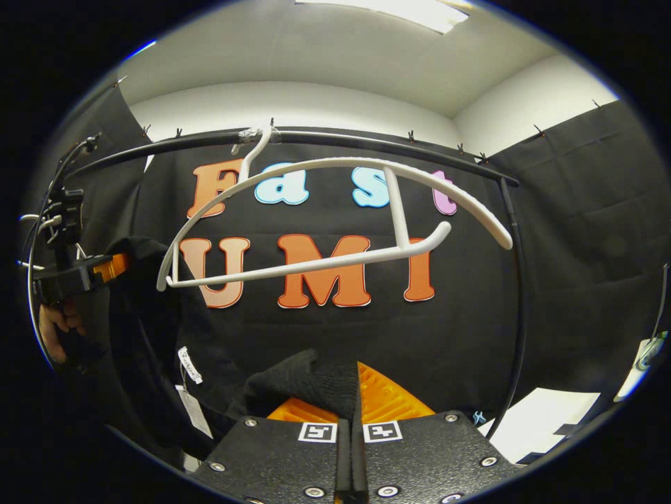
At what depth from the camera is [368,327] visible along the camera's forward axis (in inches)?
31.85

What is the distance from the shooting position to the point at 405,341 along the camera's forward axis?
0.82 meters

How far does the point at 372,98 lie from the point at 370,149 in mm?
2433

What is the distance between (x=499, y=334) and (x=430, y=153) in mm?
1199

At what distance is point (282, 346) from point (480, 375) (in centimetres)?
104.0

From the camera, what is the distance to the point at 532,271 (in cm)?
84.2

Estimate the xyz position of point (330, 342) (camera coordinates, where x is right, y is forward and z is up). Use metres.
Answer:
(-0.022, 0.770, -0.381)

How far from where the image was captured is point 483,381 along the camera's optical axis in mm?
830

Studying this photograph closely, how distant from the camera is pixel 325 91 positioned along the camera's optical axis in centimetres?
175.4

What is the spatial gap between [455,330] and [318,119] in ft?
6.83

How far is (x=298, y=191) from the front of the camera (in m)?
1.01

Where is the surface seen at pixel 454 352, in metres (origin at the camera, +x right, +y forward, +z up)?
(0.554, 0.841, -0.533)

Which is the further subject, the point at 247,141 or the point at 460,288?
the point at 460,288

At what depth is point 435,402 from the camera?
2.525 ft

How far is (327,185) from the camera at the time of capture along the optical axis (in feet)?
3.43

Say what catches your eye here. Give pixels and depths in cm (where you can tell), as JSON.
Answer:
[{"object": "garment", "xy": [156, 315]}, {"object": "white hanger", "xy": [330, 210]}, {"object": "black rail", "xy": [344, 140], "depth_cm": 25.8}]

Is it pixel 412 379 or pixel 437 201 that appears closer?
pixel 412 379

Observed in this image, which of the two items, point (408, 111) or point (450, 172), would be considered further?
point (408, 111)
